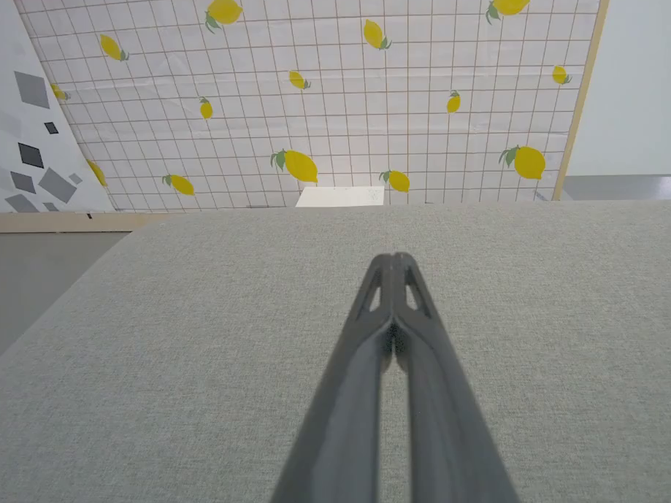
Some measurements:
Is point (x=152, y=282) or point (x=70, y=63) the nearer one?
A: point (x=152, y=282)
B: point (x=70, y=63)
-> A
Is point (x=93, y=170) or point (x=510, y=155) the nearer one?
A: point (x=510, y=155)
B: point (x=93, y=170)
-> A
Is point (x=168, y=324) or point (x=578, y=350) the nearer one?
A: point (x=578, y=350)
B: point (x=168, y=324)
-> A
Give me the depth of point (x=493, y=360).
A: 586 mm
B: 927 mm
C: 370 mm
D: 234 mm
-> D
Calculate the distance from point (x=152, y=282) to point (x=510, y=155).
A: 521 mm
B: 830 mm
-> B
